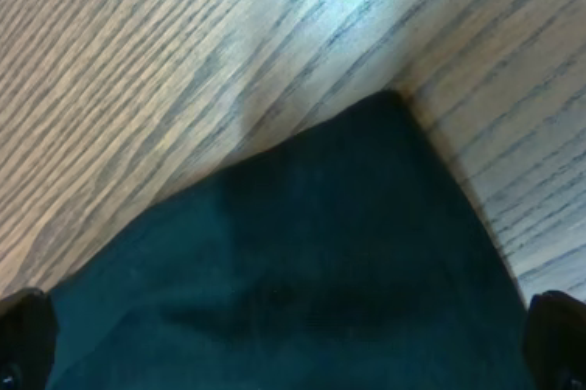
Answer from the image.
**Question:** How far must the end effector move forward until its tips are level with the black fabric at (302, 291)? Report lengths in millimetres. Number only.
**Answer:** 72

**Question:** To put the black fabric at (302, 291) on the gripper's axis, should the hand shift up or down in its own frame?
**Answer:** down

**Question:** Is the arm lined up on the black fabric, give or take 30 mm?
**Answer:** No.

